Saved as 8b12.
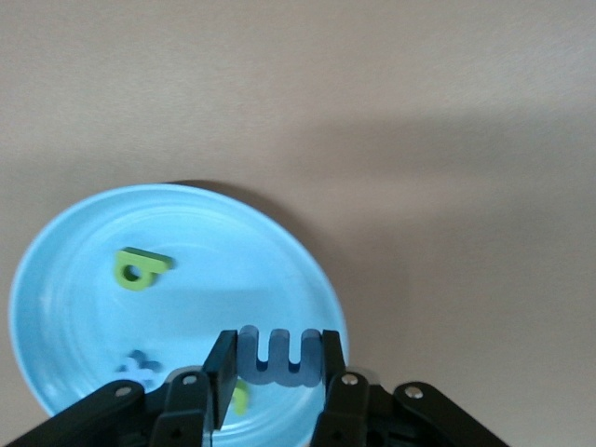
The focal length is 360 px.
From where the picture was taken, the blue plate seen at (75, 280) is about 0.224 m away.
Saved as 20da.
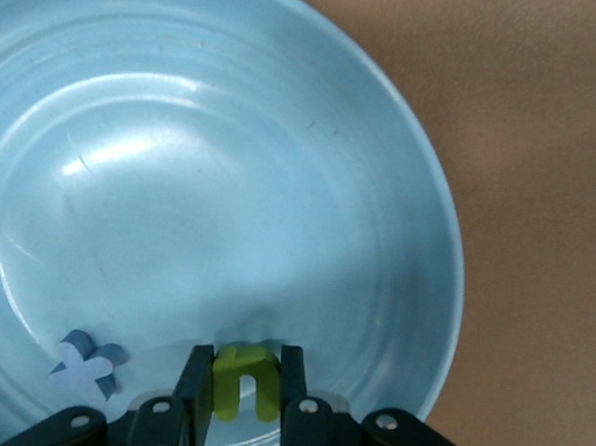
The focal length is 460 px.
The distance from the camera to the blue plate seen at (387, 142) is 0.129 m.
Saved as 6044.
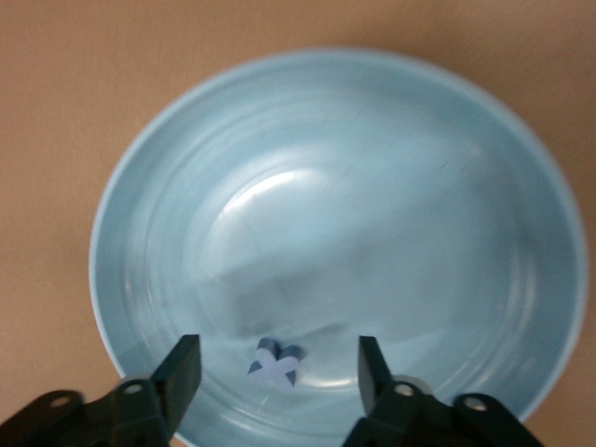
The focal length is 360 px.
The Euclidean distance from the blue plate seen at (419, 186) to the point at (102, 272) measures 0.138 m.
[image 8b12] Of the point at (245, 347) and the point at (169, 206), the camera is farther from the point at (169, 206).
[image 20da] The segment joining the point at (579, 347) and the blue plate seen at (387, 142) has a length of 0.108 m.
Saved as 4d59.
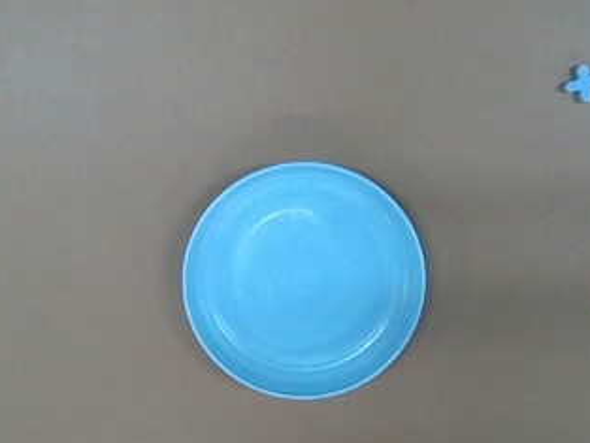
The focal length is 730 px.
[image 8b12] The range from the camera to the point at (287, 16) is 0.187 m.
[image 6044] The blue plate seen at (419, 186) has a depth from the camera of 0.150 m.
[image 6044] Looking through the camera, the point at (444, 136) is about 0.138 m away.
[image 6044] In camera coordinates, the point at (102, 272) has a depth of 0.151 m.
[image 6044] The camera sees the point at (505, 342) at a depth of 0.162 m.
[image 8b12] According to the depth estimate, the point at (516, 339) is 0.230 m from the camera.
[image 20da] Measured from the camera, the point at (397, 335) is 0.153 m away.
